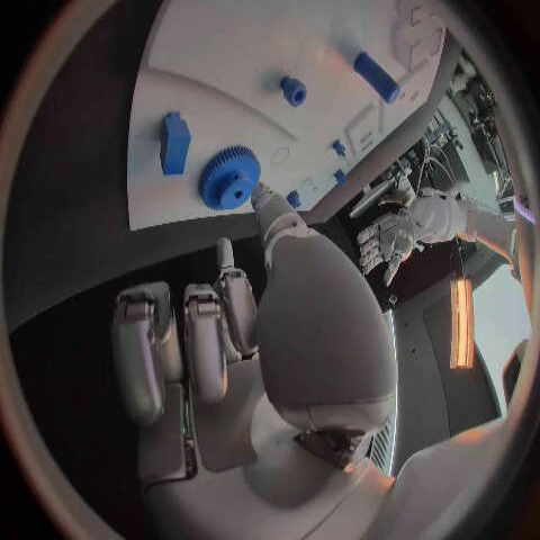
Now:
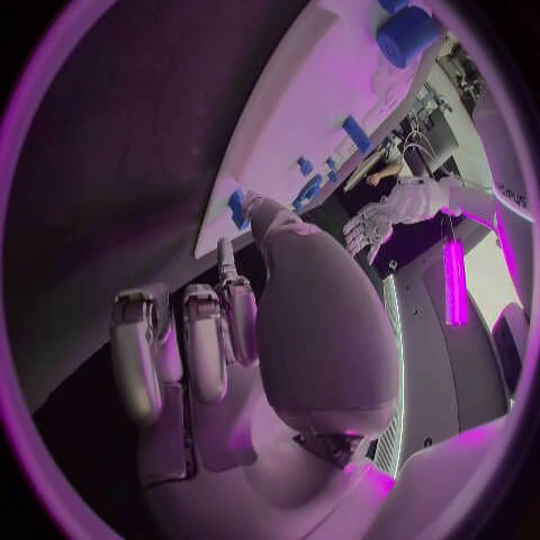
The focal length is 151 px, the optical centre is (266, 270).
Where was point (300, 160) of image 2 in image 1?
[286, 82]
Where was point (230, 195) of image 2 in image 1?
[164, 123]
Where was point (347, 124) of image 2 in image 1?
[362, 59]
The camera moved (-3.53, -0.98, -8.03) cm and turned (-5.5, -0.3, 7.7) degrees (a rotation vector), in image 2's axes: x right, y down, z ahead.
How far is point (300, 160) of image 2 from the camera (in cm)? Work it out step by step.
In image 1: (286, 82)
Lens distortion: too large to triangulate
Depth ~ 13.6 cm
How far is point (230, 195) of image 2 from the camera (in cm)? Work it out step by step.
In image 1: (164, 123)
Lens distortion: too large to triangulate
Depth ~ 13.6 cm
